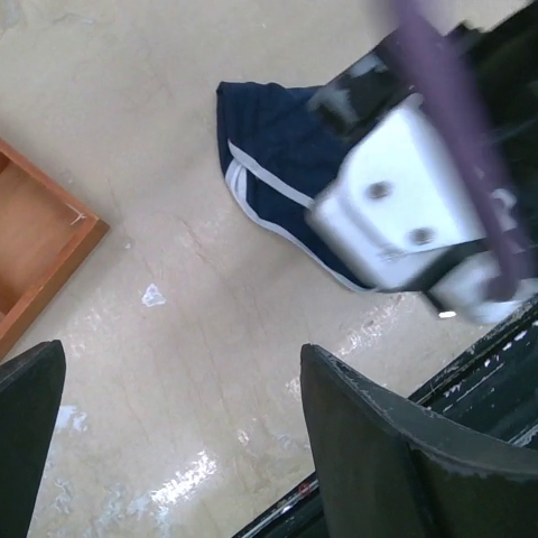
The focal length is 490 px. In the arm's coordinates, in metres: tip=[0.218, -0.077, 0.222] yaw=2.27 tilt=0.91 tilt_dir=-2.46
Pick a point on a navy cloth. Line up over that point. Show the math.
Navy cloth: at (283, 151)
Spot straight below the gripper: (184, 322)
Gap right in the image ≈ 0.070 m
Gap up in the image ≈ 0.125 m
Image right, in the arm's axes = (cos(yaw), sin(yaw)) = (cos(2.27), sin(2.27)) = (-0.644, 0.765)
Image up, in the arm's axes = (-sin(yaw), cos(yaw)) = (-0.765, -0.644)
Move = gap right × image right + gap up × image up = 0.070 × (-0.644, 0.765) + 0.125 × (-0.765, -0.644) = (-0.141, -0.027) m
Target = tip + move = (0.218, -0.077) + (-0.141, -0.027) = (0.077, -0.104) m
Length of the move = √((-0.141)² + (-0.027)²) = 0.144 m
Lined up before the move (within 0.02 m)? 0.144 ≥ 0.02, so no
